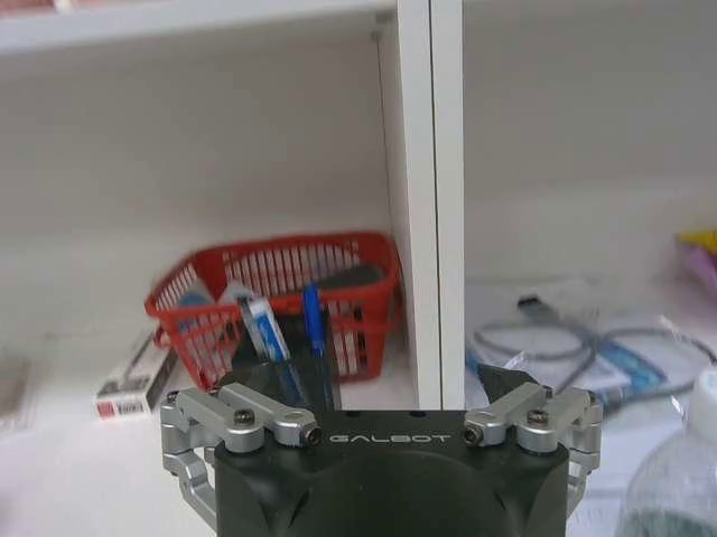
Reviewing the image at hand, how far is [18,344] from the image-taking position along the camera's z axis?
1.953 ft

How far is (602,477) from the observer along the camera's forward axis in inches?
12.34

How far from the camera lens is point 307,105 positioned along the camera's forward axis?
19.57 inches

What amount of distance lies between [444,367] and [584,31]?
1.301 feet

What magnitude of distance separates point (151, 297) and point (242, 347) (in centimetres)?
13.9

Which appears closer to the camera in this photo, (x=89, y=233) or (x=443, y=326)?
(x=443, y=326)

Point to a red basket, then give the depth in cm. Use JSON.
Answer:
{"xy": [286, 281], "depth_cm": 56.6}

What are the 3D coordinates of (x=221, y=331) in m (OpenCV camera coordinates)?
(-0.124, 0.057, 0.411)

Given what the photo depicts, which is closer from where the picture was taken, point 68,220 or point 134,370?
point 134,370

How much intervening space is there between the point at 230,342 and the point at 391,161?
0.768 feet

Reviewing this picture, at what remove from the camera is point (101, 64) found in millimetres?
388

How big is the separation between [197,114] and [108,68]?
0.097 m

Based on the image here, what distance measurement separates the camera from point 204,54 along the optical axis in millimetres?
396

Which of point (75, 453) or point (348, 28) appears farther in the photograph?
point (75, 453)

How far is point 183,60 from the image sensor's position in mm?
434

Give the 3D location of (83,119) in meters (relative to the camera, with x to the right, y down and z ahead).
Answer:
(-0.311, -0.176, 0.501)

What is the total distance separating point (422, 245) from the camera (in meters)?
0.312

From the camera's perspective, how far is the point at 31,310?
60.4 cm
